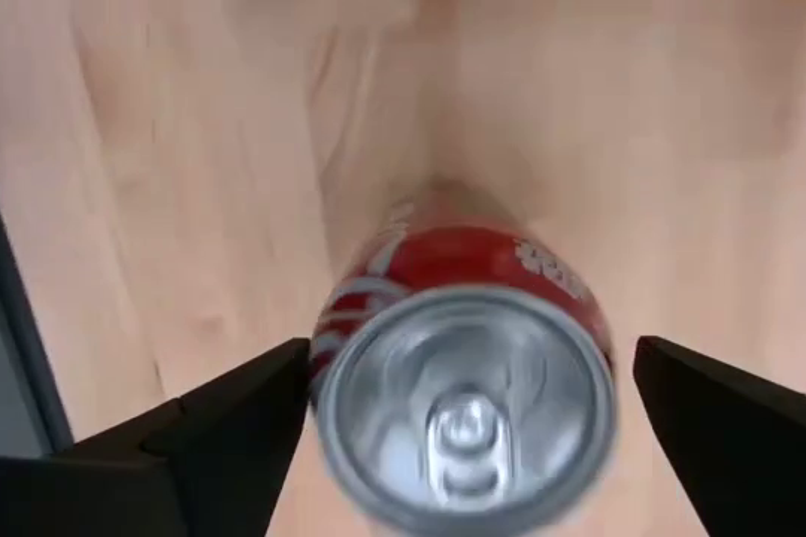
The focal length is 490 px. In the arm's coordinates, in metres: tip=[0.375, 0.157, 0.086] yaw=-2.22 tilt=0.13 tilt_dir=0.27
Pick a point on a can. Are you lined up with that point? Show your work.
Can: pixel (464, 400)
Going straight down, the gripper lands at: (478, 353)
Offset right in the image ≈ -0.002 m
Offset up in the image ≈ 0.000 m
Image right, in the arm's axes = (cos(yaw), sin(yaw)) = (cos(-2.22), sin(-2.22)) = (-0.605, -0.797)
Image up, in the arm's axes = (-sin(yaw), cos(yaw)) = (0.797, -0.605)
Move = offset right × image right + offset up × image up = -0.002 × (-0.605, -0.797) + 0.000 × (0.797, -0.605) = (0.001, 0.002) m
Target = tip + move = (0.375, 0.157) + (0.001, 0.002) = (0.376, 0.159) m
Distance to move = √(0.001² + 0.002²) = 0.002 m
Lined up (within 0.02 m)? 0.002 < 0.02, so yes
